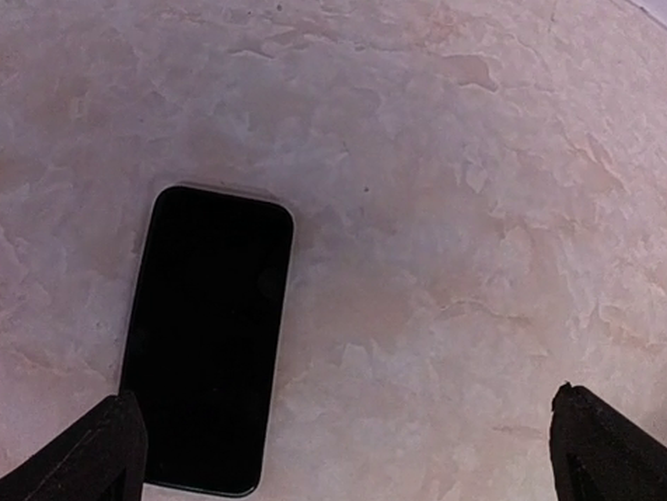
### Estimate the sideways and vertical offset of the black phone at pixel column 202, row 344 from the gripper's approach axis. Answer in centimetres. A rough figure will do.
Left by 6 cm, down by 8 cm

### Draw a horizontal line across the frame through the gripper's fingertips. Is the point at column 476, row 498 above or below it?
Below

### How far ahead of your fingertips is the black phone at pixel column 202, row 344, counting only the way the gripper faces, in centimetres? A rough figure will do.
10 cm

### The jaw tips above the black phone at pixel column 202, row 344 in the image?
No

